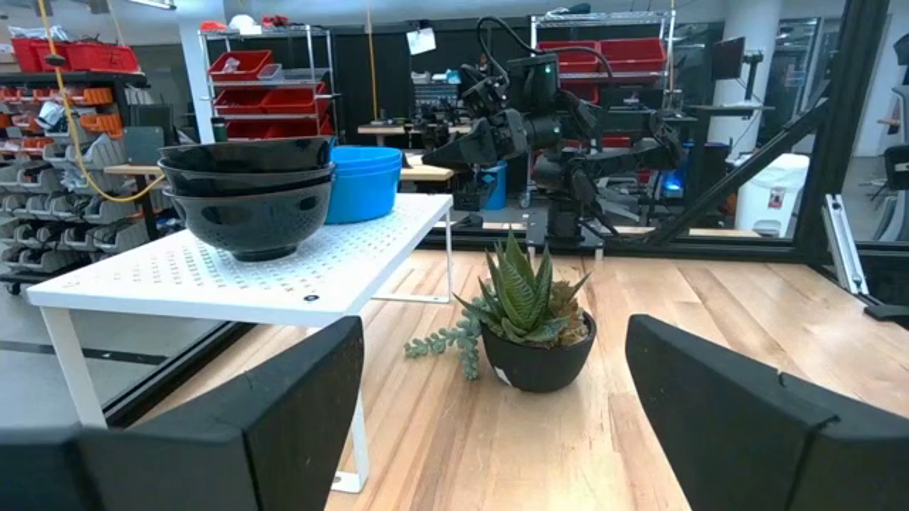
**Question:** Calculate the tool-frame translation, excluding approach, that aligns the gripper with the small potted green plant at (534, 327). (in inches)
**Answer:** right 2.0, down 4.9

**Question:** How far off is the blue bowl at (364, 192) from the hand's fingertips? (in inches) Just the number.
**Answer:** 14.2

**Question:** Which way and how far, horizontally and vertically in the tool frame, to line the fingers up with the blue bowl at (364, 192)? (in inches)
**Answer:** left 4.0, down 1.4

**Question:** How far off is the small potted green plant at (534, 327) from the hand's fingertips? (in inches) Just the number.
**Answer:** 10.9

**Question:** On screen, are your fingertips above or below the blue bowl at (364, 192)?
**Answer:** below

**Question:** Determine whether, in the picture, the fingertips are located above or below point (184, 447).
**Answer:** above

